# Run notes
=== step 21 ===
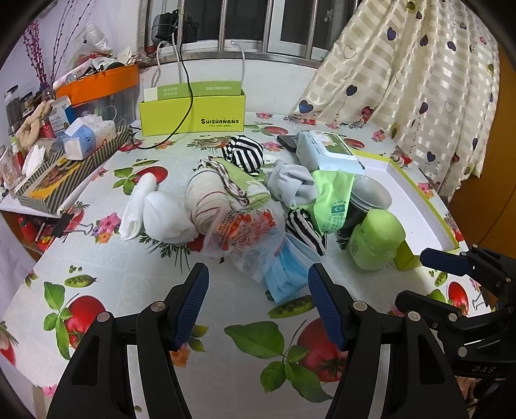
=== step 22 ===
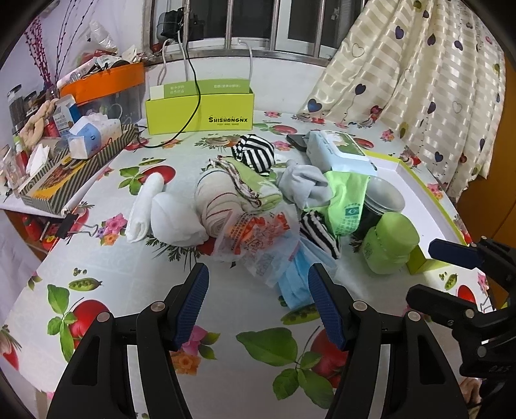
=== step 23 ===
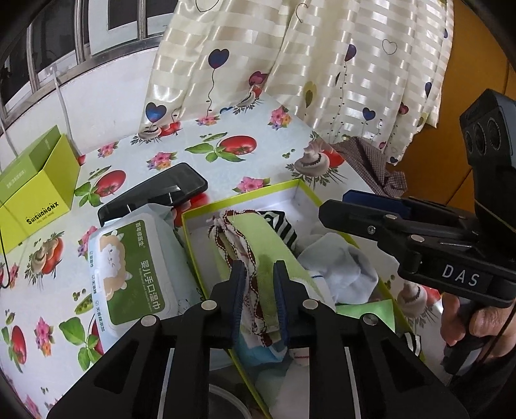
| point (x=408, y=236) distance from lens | 8 cm |
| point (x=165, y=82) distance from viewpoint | 30 cm |
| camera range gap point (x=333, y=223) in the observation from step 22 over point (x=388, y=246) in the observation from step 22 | 4 cm |
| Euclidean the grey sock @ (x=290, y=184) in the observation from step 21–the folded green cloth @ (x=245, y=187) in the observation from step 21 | 6 cm |
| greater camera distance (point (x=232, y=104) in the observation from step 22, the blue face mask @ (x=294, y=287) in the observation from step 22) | point (x=232, y=104) in the observation from step 22 |
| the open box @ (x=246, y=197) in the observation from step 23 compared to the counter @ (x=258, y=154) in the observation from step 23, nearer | the open box |
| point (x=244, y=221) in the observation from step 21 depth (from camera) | 18 cm |
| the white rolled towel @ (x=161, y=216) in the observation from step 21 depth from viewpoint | 18 cm |
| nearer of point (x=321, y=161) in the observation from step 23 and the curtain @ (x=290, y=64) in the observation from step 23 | point (x=321, y=161) in the observation from step 23 |
